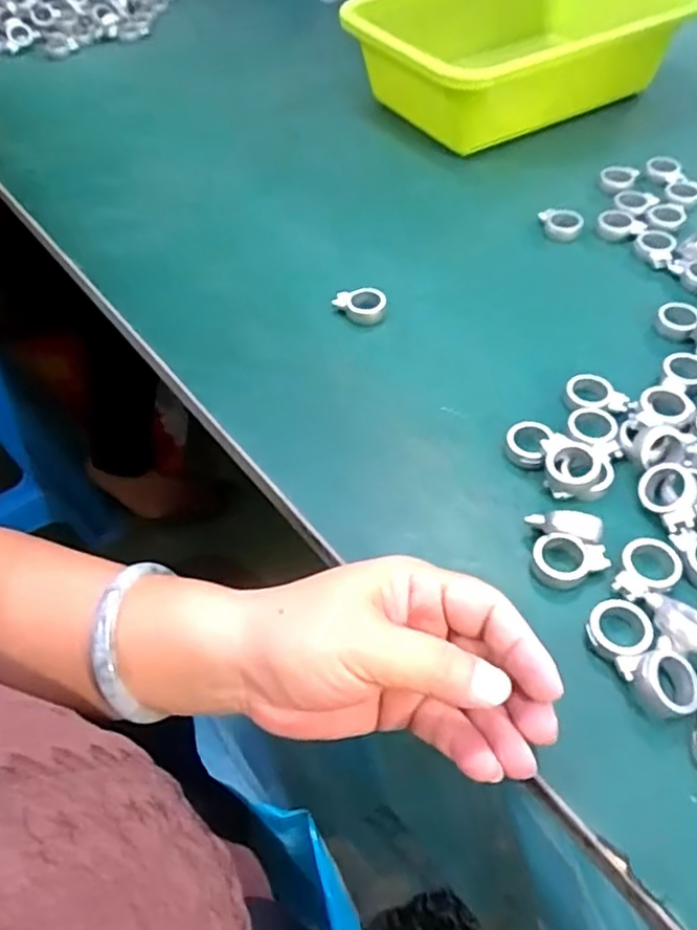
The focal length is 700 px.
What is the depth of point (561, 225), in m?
0.492
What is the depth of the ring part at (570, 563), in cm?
32.6
